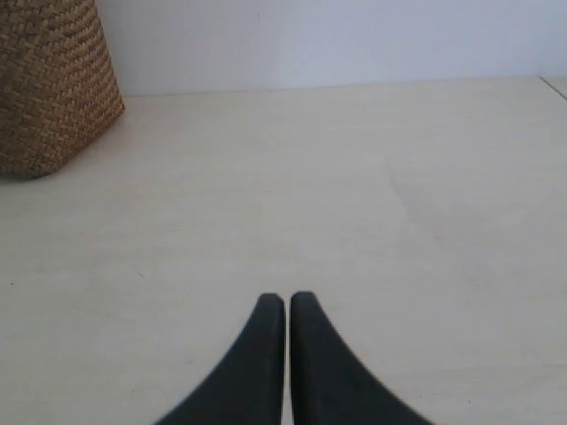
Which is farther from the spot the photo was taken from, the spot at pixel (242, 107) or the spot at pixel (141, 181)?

The spot at pixel (242, 107)

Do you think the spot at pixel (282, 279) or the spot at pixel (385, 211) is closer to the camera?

The spot at pixel (282, 279)

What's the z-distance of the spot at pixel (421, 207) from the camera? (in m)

0.440 meters

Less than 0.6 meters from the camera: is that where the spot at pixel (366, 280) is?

Yes

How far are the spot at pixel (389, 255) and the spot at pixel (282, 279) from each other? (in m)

0.089 meters

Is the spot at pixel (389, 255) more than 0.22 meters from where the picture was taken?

Yes

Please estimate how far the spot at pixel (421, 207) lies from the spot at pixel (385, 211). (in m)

0.034 meters

